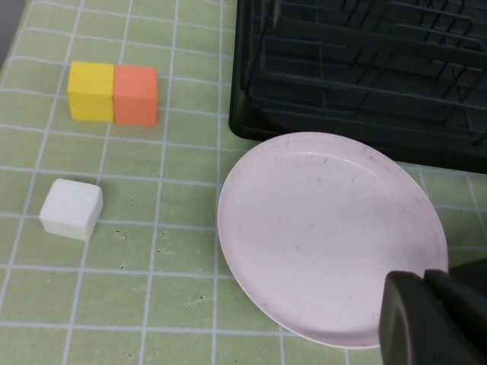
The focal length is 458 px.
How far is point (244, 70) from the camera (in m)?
0.44
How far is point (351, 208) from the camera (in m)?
0.41
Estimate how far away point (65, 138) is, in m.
0.40
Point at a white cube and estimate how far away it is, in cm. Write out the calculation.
Location: (71, 209)
Opposite edges: (64, 237), (78, 181)
Size in pixels = sqrt((78 - 64)^2 + (237 - 181)^2) = 58 px
True size: about 4.3 cm
Depth = focal length * true size / size in pixels = 458 * 4.3 / 58 = 34.0 cm
